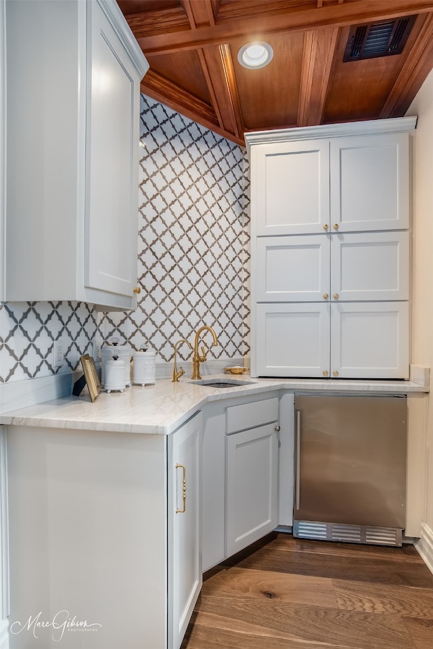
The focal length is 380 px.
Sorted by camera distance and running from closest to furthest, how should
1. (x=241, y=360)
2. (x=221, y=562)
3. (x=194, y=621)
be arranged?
(x=194, y=621) < (x=221, y=562) < (x=241, y=360)

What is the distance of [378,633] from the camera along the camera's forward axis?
4.92 feet

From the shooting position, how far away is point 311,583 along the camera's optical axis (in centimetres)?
180

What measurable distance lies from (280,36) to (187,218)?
44.1 inches

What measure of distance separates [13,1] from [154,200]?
1.15m

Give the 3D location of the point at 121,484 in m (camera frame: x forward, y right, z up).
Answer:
(1.23, -0.31, -0.52)

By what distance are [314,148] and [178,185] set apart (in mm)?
902

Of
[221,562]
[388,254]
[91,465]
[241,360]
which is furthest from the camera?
[241,360]

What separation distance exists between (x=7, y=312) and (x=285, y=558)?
6.02ft

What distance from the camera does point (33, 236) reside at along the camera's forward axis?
4.38ft

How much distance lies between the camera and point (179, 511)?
4.15ft

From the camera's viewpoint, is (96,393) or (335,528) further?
(335,528)

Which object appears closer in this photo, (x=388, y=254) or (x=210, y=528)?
(x=210, y=528)

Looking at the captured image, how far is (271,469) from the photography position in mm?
2174

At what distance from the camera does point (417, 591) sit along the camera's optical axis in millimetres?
1754

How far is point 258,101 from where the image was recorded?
2.43 meters

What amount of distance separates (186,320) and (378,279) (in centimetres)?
125

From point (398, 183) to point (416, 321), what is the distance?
2.79ft

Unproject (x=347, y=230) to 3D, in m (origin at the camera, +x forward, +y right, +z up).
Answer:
(2.36, 0.82, 0.59)

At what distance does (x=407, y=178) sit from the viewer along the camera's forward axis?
229 cm

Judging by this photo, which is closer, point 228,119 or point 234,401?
point 234,401

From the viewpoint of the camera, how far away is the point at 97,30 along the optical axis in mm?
1384

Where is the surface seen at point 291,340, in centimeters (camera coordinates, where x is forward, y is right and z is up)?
(243, 49, -10)
